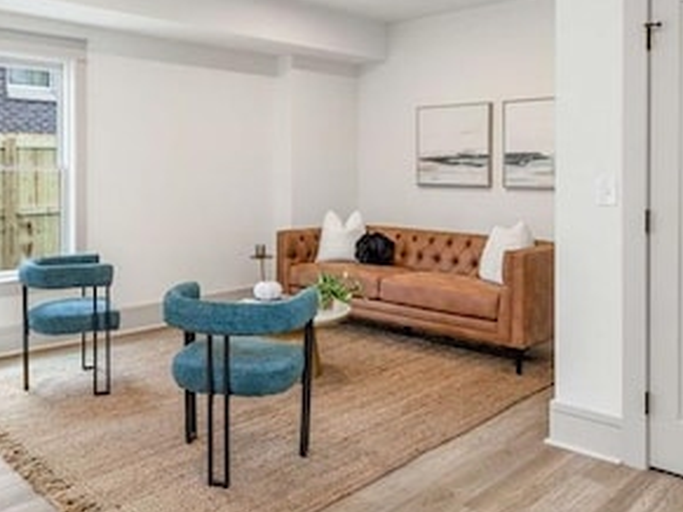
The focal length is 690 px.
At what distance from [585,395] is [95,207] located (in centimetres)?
346

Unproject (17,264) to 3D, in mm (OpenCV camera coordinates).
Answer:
(-2302, 58, 4681)

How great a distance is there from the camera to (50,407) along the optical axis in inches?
142

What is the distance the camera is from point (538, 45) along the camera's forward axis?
5.63 m

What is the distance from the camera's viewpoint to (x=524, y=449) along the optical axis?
3386mm

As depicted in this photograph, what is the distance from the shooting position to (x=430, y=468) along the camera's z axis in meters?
3.15

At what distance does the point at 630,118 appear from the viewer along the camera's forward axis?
120 inches

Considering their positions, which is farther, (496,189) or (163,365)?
(496,189)

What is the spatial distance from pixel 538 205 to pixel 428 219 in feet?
3.36

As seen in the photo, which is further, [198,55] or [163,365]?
[198,55]

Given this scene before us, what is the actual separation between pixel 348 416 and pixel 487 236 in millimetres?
2712

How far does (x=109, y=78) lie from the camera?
492 centimetres

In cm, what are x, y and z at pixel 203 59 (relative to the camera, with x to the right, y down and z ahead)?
(-116, -164, 553)

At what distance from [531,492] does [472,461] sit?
0.33m

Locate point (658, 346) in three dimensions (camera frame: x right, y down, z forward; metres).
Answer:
(1.29, 0.35, 3.13)

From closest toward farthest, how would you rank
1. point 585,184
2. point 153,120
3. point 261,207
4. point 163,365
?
point 585,184 < point 163,365 < point 153,120 < point 261,207

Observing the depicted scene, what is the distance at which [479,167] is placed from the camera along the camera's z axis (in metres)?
6.05

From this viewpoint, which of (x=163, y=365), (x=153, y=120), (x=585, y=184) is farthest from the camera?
(x=153, y=120)

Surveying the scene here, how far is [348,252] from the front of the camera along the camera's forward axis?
6052 millimetres

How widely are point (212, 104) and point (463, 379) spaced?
118 inches

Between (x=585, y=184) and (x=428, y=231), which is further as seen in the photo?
(x=428, y=231)

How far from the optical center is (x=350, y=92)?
6749 millimetres

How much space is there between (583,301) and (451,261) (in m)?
2.49
